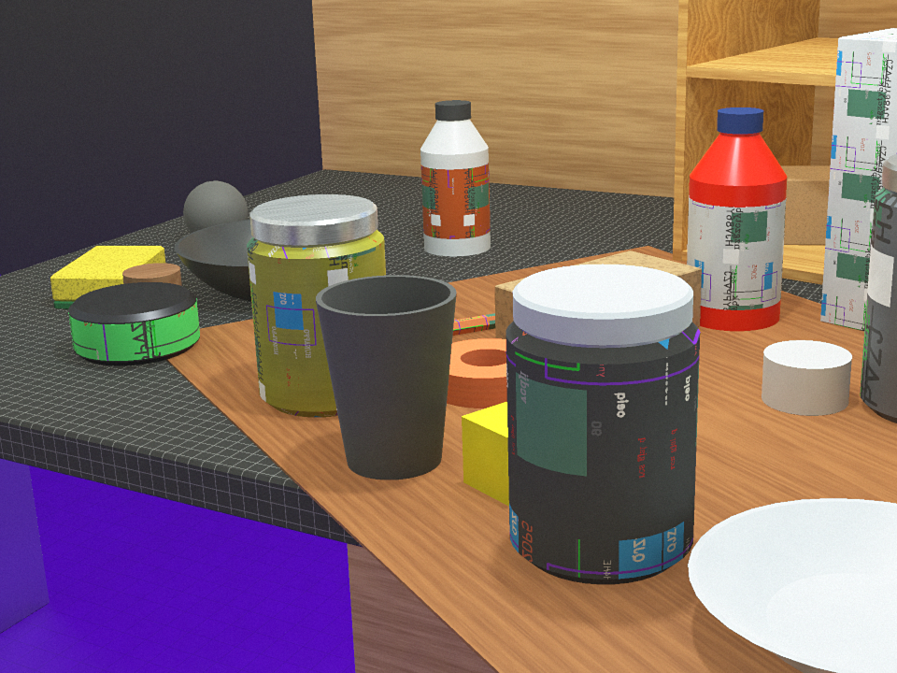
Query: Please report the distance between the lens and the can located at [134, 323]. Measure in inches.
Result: 32.7 inches
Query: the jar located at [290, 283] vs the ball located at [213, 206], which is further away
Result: the ball
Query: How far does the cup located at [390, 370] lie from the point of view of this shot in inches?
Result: 24.9 inches
